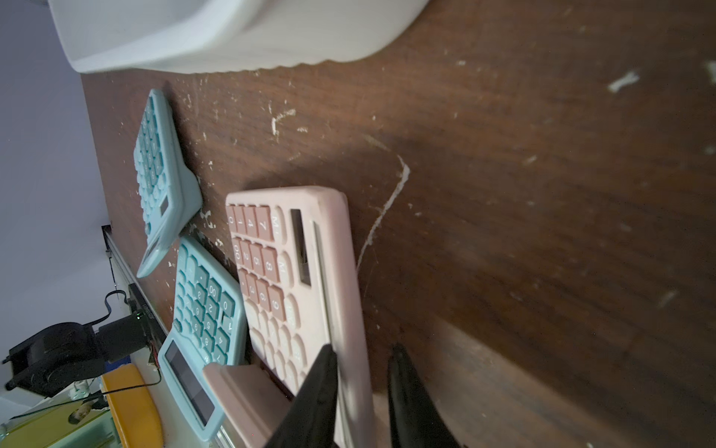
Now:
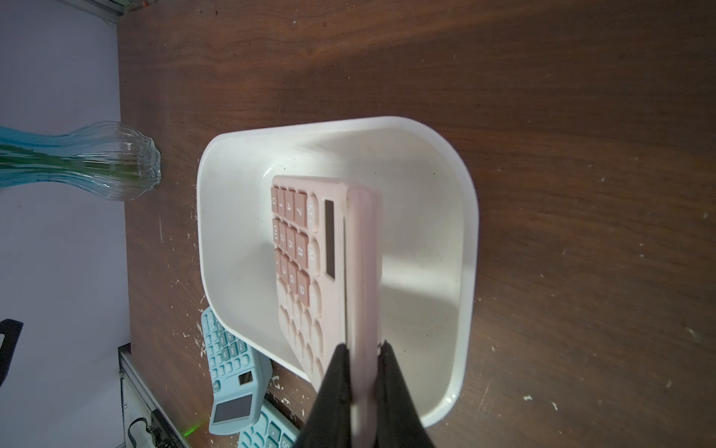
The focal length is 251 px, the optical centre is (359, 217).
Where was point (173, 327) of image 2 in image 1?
[128, 186]
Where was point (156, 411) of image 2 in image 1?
[132, 285]
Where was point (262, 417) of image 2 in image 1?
[191, 260]
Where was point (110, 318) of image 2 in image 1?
[85, 191]
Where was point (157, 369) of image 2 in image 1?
[127, 241]
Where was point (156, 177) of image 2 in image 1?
out of view
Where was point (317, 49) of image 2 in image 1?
out of view
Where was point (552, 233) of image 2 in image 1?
out of view
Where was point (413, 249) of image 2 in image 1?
out of view
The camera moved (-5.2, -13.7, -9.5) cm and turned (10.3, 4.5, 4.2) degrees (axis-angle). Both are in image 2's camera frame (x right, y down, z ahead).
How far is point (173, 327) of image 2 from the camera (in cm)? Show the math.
In image 1: (128, 186)
Lens distortion: small
Without the rotation = (128, 186) rotated by (-10.3, -4.5, -4.2) degrees = (89, 250)
Shift in x = 89 - 173 = -84 px
Pixels from centre = 89 - 359 = -270 px
Depth = (focal length × move right - pixels from centre × move ahead) / shift = (251 × (-5.2) - (-270) × (-9.5)) / (-84) = (-1305.2 - 2565) / (-84) = -3870.2 / (-84) = 46.1 cm
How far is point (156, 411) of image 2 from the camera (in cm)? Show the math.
In image 1: (132, 285)
Lens distortion: small, but non-square pixels can throw off triangulation
Estimated depth ≈ 52.8 cm
